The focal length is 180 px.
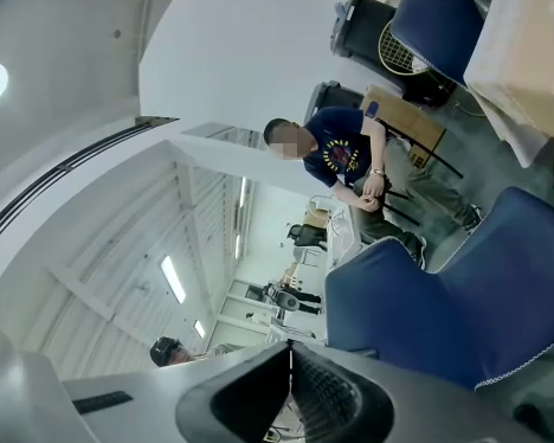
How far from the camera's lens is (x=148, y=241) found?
2102 millimetres

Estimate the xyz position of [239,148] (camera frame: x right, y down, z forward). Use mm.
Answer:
(-369, -723, 1755)

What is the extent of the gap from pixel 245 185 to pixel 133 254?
3.083 meters

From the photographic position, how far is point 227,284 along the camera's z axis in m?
4.729

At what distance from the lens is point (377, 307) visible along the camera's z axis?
0.340 meters

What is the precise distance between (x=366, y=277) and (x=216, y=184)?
3.766 meters

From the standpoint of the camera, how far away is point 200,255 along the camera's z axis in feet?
11.206

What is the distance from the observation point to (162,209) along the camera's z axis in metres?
2.301

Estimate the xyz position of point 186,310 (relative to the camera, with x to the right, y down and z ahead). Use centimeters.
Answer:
(-204.7, 188.7, 342.8)

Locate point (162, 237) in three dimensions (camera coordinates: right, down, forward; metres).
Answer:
(-1.658, 0.179, 2.393)

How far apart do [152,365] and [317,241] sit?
3.552m

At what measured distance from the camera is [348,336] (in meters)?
0.298

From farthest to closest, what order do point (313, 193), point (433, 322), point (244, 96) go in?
point (244, 96) → point (313, 193) → point (433, 322)

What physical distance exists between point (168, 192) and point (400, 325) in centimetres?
279.0

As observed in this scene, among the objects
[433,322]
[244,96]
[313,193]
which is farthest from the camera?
[244,96]

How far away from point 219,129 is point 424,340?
3.278 m

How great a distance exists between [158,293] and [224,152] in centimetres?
231.4

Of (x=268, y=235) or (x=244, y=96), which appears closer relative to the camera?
(x=244, y=96)

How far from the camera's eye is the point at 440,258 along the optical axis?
2.610 feet

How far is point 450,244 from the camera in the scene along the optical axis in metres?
0.760

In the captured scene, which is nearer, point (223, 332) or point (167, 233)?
point (167, 233)

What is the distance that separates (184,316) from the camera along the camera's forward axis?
10.969 ft

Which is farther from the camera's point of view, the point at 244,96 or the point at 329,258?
the point at 244,96
